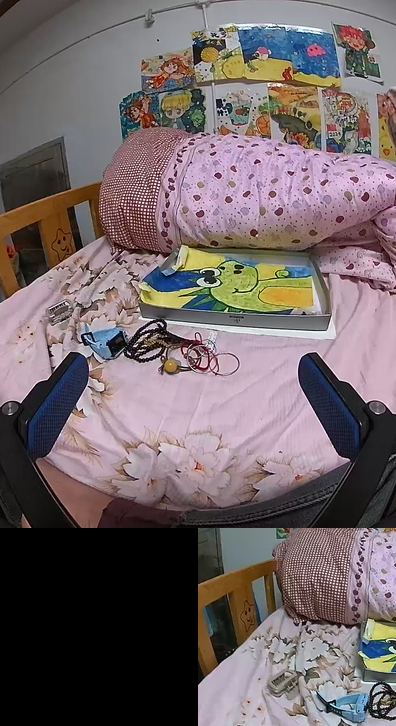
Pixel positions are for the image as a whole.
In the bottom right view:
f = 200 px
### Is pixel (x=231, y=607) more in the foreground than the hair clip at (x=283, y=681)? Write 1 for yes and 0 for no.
0

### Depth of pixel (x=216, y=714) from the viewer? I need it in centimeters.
33.8

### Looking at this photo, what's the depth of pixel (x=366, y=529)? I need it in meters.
0.720

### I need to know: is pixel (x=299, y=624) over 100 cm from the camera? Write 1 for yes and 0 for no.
0

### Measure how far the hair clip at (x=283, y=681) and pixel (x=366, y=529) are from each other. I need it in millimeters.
671

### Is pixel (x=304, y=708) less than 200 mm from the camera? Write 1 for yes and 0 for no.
0

